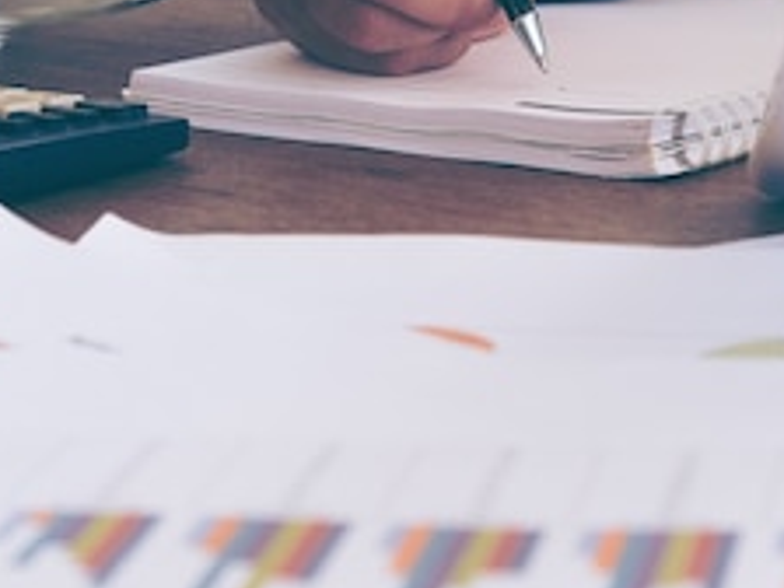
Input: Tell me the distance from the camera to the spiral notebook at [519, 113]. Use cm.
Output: 84.0
